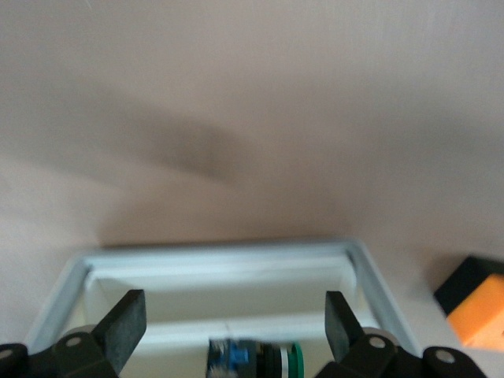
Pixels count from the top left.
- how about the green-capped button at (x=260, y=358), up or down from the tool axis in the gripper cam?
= down
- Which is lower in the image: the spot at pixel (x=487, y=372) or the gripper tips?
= the spot at pixel (x=487, y=372)
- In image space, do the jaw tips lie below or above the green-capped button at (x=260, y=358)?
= above
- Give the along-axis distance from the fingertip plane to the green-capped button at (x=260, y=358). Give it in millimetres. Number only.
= 77
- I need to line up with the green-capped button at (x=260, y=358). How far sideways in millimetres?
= right 15
